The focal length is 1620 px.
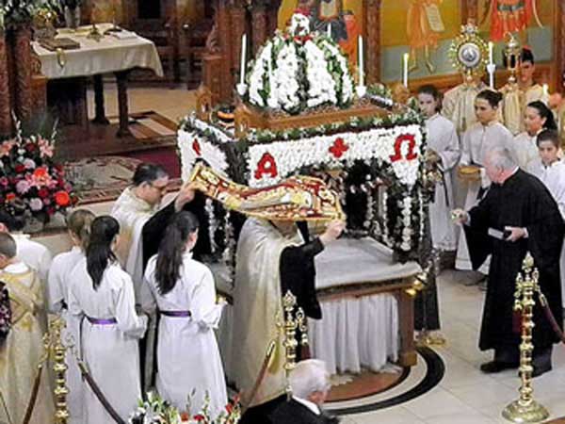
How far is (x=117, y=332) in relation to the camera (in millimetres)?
10844

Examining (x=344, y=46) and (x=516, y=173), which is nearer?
(x=516, y=173)

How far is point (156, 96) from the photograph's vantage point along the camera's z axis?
21.1 m

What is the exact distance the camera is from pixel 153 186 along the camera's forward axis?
11.6 meters

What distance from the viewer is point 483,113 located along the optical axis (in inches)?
563

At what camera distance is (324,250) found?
12.7 meters

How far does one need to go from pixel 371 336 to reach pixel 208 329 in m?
1.99

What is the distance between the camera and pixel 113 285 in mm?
10641

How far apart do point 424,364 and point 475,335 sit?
31.8 inches

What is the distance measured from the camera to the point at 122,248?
11.8 metres

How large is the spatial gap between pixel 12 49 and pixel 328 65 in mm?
3591

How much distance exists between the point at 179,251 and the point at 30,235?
280 cm

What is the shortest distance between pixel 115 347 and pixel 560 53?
30.6ft

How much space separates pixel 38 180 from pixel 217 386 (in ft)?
10.1

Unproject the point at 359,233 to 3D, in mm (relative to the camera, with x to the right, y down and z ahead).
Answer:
(627, 173, 13227)

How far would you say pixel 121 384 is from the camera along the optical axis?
11.0 meters

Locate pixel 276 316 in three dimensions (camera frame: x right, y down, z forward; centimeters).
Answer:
(-4, 74, 1155)

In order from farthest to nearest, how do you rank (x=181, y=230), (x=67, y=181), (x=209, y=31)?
1. (x=209, y=31)
2. (x=67, y=181)
3. (x=181, y=230)

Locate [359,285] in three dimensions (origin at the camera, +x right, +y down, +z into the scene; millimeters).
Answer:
(584, 562, 12320)

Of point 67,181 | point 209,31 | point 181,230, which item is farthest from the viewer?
point 209,31

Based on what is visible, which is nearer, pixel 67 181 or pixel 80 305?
pixel 80 305

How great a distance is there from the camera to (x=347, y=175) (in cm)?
1308

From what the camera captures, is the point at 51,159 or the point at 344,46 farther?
the point at 344,46
